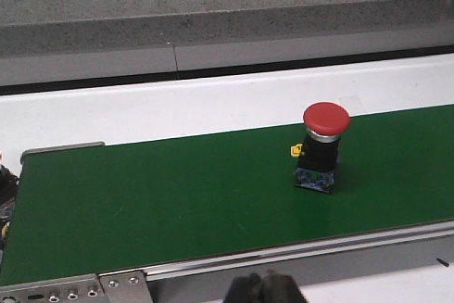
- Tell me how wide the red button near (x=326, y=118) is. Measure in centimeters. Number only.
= 3.7
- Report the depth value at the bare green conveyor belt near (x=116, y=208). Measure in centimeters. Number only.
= 39.7
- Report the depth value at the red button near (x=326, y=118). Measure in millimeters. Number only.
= 363
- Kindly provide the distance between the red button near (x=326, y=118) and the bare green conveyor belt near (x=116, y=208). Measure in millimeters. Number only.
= 196
